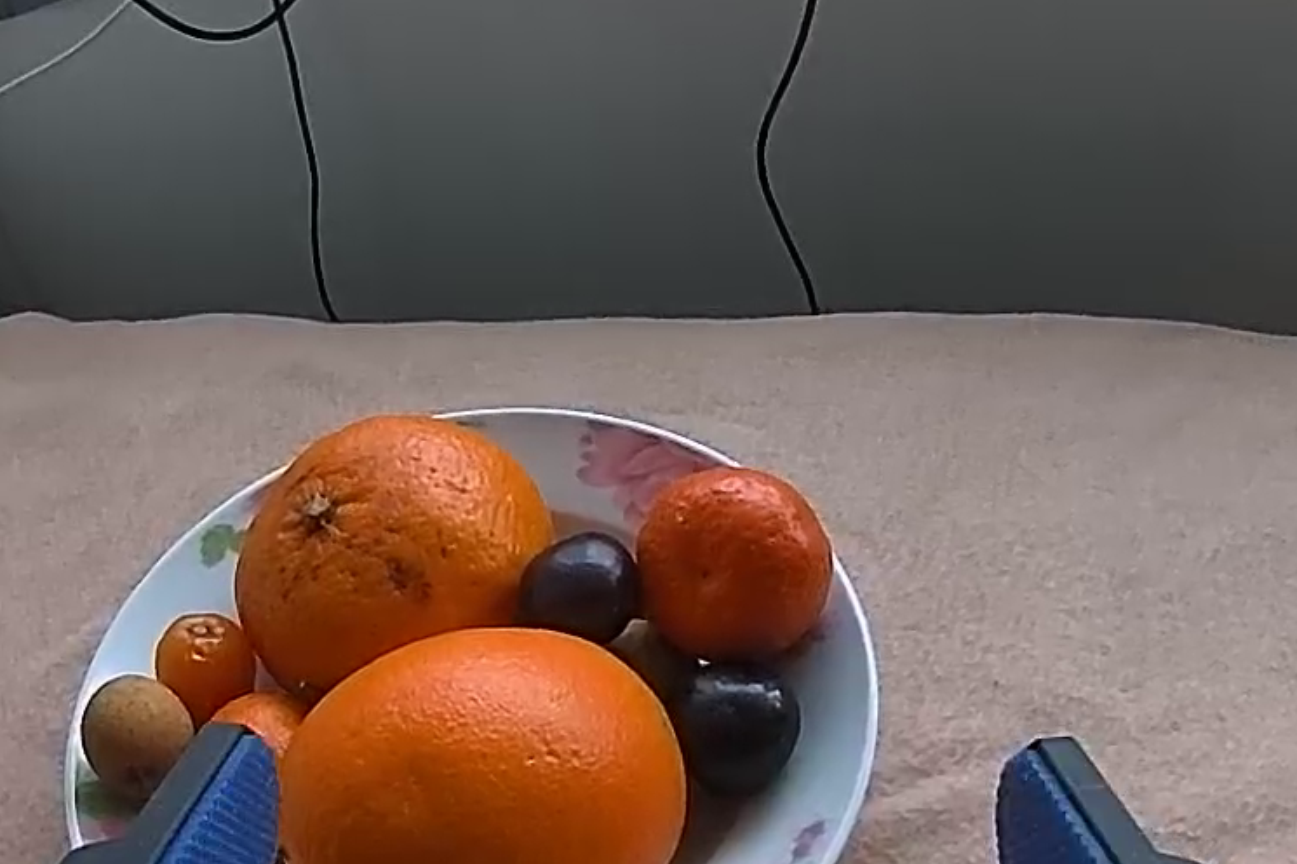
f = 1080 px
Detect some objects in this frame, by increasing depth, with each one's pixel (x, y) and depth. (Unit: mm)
- brown longan: [134, 729]; 200 mm
- large orange fruit: [733, 563]; 210 mm
- large orange fruit: [385, 533]; 215 mm

